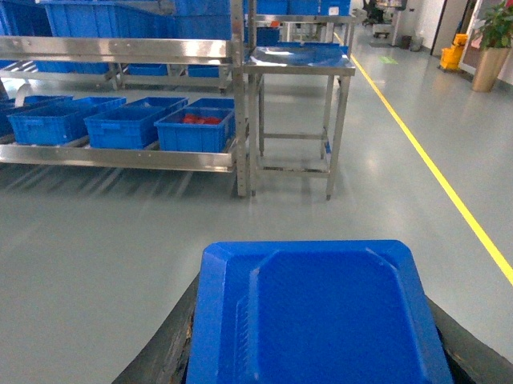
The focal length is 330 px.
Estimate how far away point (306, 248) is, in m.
0.07
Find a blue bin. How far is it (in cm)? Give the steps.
Location: (301, 312)
Edge pixels: (195, 312), (430, 312)
Size in pixels = 430 - 195 = 235 px
Physical size ~ 4.8 cm
Distance from the camera = focal length * physical size / size in pixels = 330 * 4.8 / 235 = 6.7 cm
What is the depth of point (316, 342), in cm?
6.2
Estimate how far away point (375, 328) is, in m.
0.06
